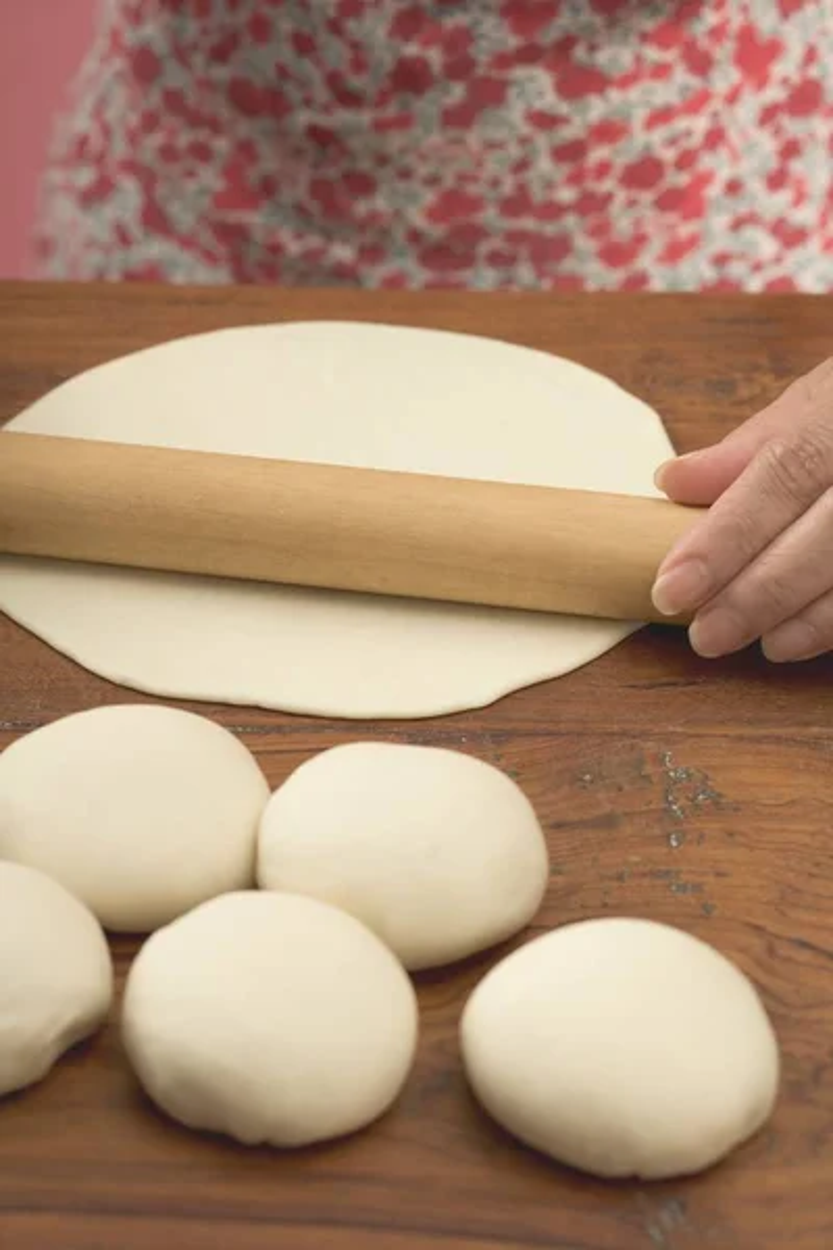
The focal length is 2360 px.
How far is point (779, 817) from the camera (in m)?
0.643
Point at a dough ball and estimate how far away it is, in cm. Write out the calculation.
Location: (621, 1048)
Edge pixels: (463, 1015), (775, 1082)
Size in pixels = √((775 - 463)² + (1082 - 1015)²) = 319 px
True size ≈ 7.3 cm
Depth = focal length × true size / size in pixels = 2360 × 7.3 / 319 = 54.0 cm
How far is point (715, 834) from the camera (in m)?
0.636
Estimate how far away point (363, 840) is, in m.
0.581
